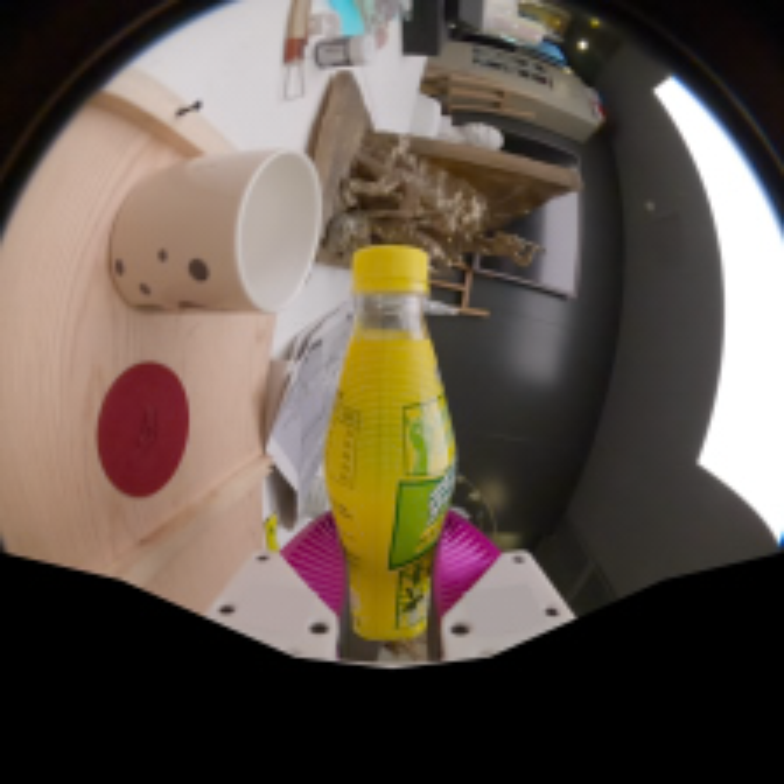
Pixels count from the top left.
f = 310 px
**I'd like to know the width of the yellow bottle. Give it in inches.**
1.8

